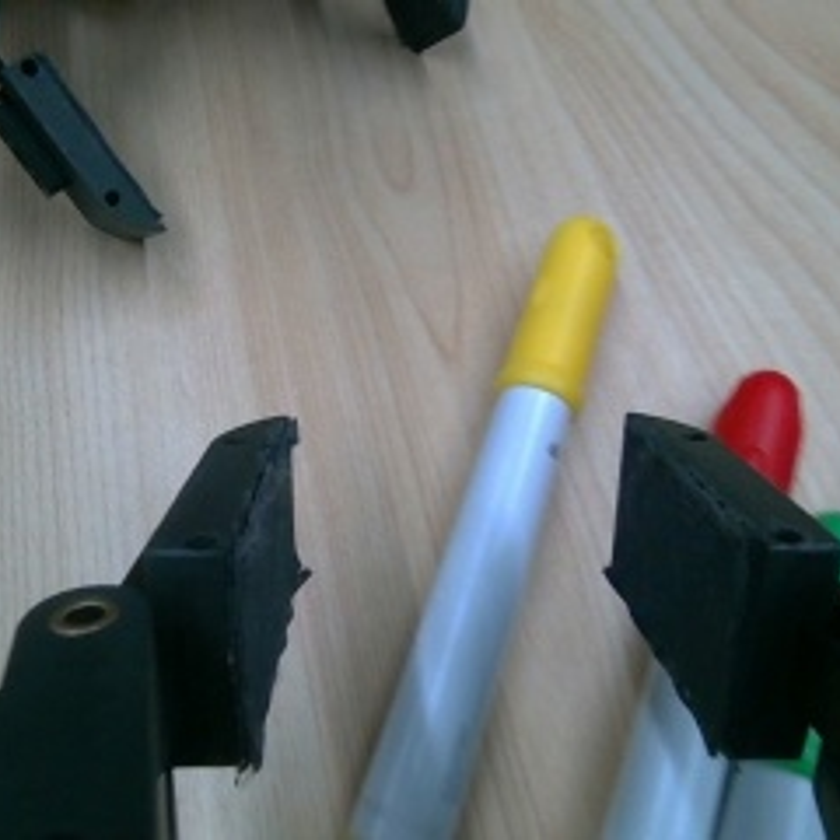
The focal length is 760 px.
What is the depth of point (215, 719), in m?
0.072
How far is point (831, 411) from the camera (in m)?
0.158
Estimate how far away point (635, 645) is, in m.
0.136
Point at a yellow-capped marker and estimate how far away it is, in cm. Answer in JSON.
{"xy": [414, 792], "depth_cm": 11.6}
